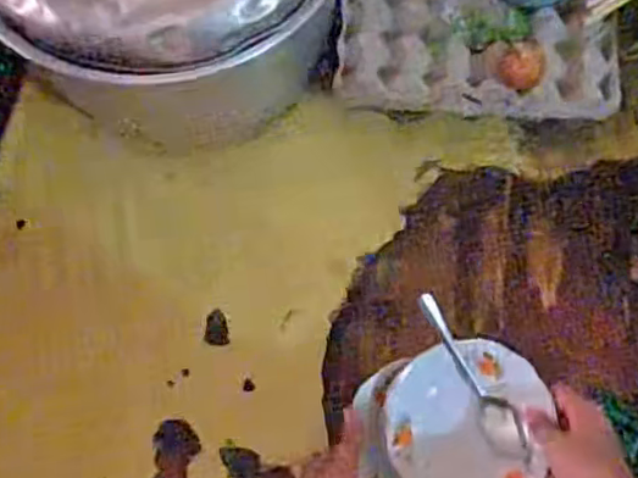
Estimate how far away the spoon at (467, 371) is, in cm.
72.0
